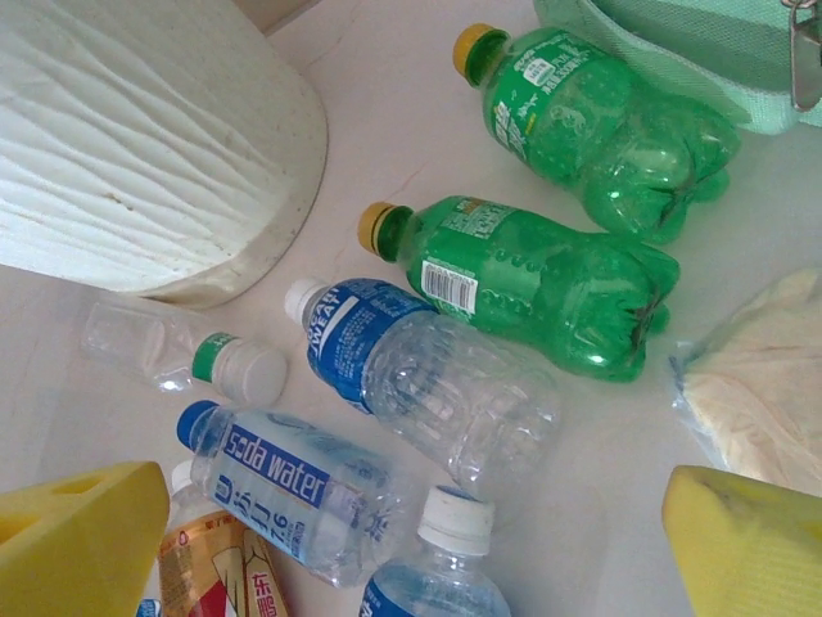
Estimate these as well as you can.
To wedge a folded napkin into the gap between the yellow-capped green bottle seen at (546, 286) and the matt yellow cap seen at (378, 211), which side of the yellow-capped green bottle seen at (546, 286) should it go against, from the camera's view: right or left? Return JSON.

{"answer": "left"}

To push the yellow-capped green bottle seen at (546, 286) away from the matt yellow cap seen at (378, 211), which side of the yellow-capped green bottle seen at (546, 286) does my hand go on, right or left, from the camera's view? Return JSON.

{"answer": "left"}

